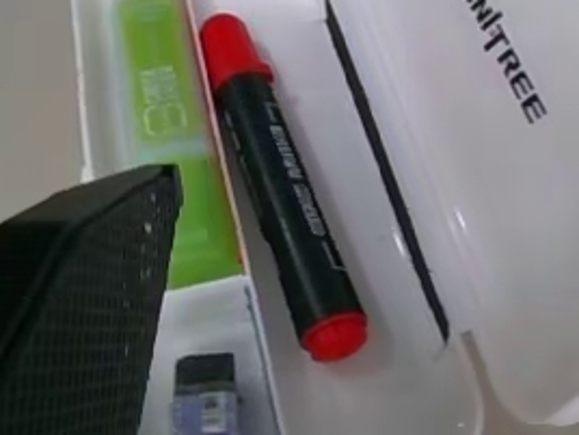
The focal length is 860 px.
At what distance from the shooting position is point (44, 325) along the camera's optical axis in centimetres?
7.1

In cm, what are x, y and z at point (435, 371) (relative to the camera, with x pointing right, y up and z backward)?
(3.8, -3.9, -22.2)

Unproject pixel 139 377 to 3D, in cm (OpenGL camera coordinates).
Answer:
(-1.5, -1.6, -9.3)

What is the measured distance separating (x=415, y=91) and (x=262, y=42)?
0.212 feet

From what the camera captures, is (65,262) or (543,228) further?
(543,228)

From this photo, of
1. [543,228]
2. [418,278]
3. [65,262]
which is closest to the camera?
[65,262]

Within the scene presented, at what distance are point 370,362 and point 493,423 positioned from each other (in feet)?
0.11

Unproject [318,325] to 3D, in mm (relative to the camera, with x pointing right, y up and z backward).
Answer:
(8, -27, -216)

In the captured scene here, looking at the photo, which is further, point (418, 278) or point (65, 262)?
point (418, 278)

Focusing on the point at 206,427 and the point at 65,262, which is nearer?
the point at 65,262

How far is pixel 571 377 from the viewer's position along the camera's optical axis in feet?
0.60

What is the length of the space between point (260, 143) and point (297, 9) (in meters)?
0.07

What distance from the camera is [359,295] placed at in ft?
0.78

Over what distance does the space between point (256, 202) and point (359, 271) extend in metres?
0.04

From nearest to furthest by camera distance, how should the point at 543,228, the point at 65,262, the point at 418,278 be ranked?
the point at 65,262 → the point at 543,228 → the point at 418,278

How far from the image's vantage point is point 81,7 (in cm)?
28.4

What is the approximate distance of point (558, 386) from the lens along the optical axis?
0.611 feet

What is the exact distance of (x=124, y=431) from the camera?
0.09m

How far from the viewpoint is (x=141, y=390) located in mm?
94

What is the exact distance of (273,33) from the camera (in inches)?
11.39

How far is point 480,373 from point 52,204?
0.16 m

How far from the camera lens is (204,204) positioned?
23.5 centimetres
